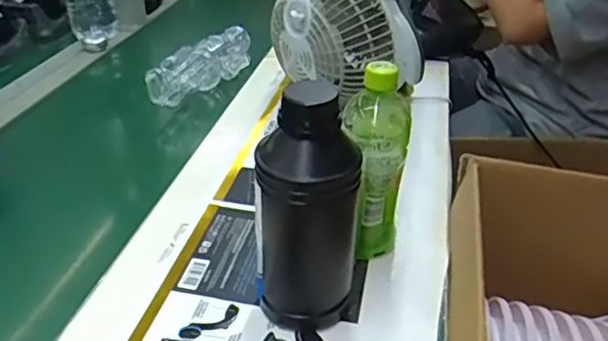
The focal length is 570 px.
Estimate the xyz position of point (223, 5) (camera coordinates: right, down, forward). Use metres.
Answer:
(-0.230, -0.472, 1.626)

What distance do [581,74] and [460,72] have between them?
13.24 inches

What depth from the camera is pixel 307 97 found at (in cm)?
42.9

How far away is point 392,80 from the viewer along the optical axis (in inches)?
20.11

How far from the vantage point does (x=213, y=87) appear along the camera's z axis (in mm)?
946

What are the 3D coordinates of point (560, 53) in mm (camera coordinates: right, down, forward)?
(444, -203, 990)

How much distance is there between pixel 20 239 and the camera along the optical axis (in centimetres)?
73.5

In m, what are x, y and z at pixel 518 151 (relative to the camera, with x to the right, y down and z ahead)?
(0.403, -0.035, 1.070)

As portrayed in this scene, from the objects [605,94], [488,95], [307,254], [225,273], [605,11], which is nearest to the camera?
[307,254]

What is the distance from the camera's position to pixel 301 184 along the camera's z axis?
43.9 centimetres

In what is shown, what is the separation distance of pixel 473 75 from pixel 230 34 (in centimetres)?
60.7

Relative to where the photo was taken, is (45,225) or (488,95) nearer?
(45,225)

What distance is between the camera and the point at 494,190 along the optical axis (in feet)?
2.328

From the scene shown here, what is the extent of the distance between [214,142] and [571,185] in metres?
0.465

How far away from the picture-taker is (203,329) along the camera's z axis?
520 mm

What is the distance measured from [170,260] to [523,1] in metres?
0.733

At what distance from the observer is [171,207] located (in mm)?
675

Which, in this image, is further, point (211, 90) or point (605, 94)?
point (605, 94)

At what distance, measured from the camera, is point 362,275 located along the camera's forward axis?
58.8 centimetres

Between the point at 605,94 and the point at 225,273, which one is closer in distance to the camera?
the point at 225,273

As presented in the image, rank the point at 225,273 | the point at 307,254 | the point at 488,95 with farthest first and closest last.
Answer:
1. the point at 488,95
2. the point at 225,273
3. the point at 307,254

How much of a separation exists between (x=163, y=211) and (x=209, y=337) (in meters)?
0.200

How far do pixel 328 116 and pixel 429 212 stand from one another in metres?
0.289
